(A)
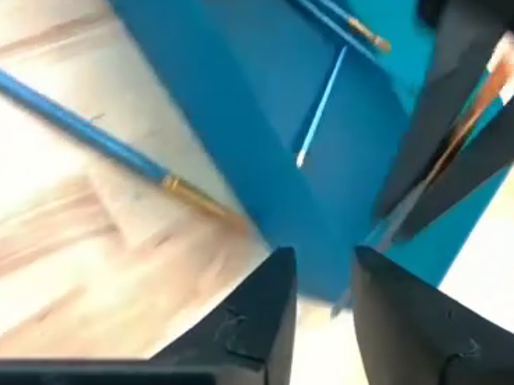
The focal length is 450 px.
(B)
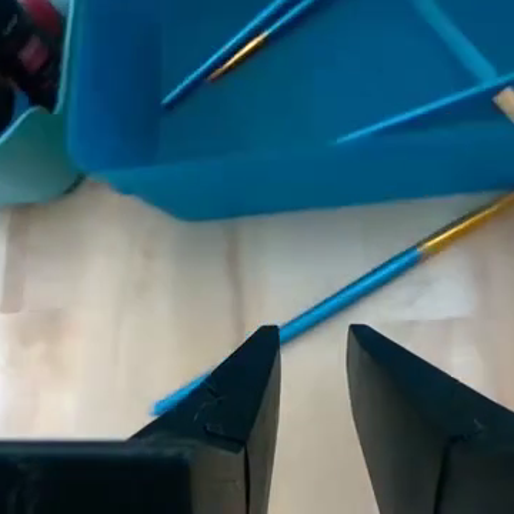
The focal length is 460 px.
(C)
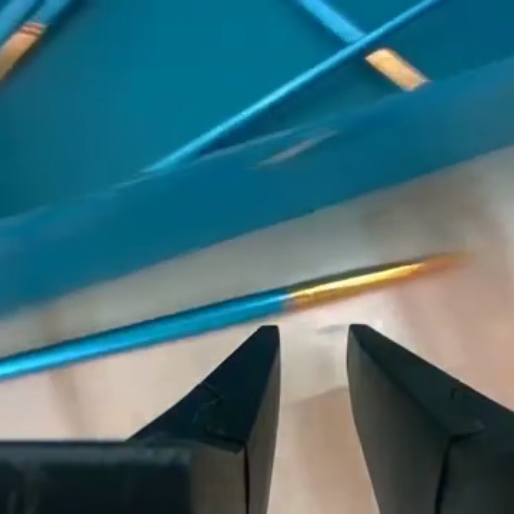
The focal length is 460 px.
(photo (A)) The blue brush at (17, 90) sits 152 mm from the gripper's fingertips.
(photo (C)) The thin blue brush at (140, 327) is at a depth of 143 mm.
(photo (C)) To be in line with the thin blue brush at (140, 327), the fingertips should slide 51 mm left.
